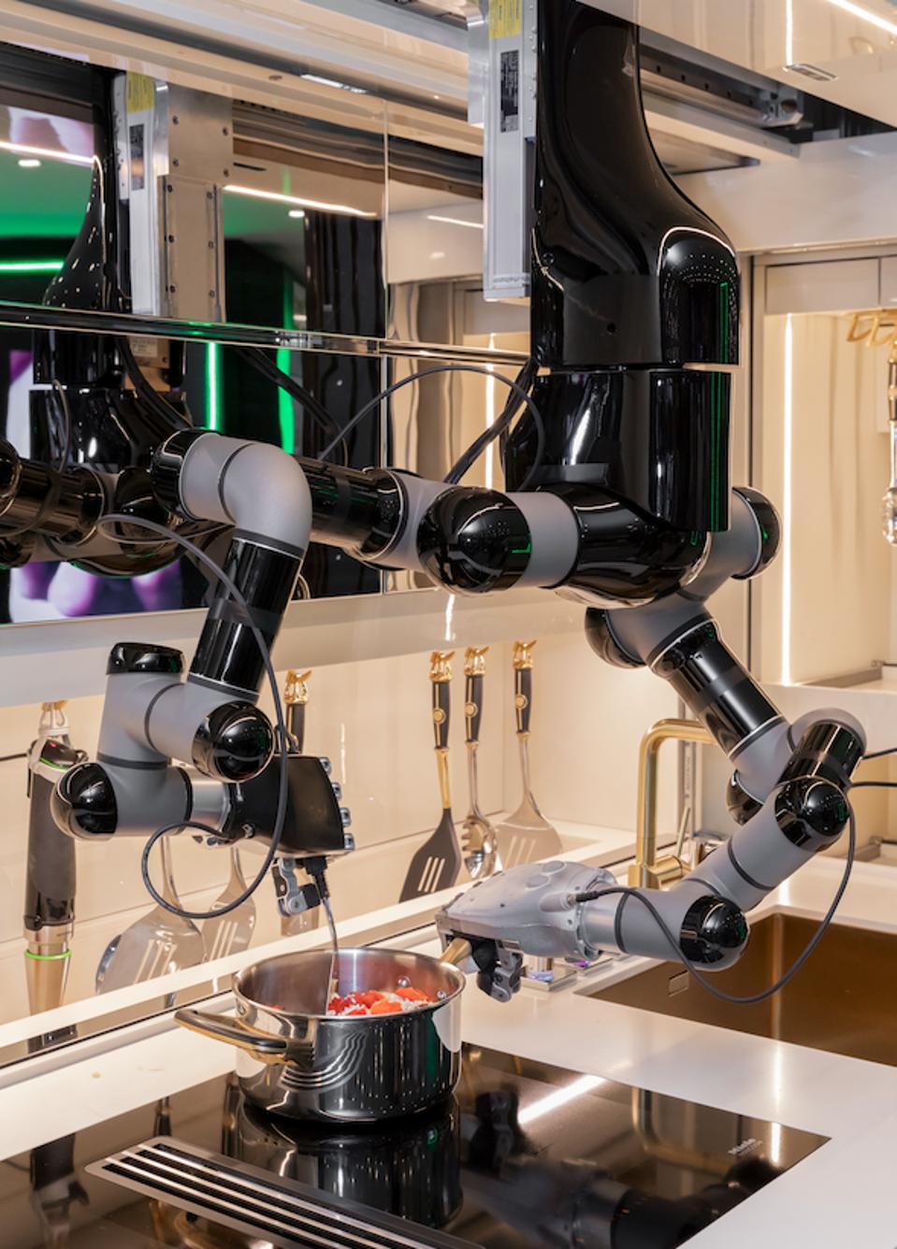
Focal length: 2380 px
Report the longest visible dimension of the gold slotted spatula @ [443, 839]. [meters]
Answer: 0.32
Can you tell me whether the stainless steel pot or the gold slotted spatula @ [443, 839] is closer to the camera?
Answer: stainless steel pot
